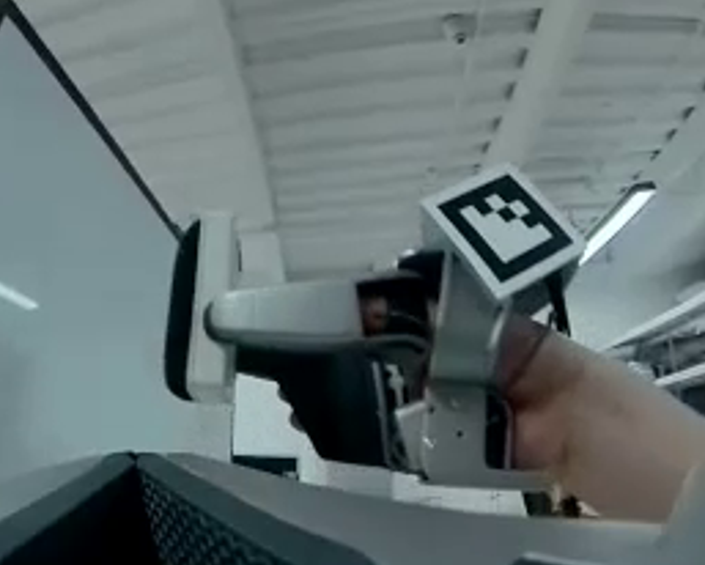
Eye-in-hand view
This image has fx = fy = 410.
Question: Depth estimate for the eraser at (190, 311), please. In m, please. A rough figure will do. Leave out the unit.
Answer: 0.2

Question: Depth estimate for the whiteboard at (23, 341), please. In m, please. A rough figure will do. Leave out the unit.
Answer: 0.4

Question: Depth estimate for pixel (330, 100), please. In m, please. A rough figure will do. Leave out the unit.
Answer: 2.2

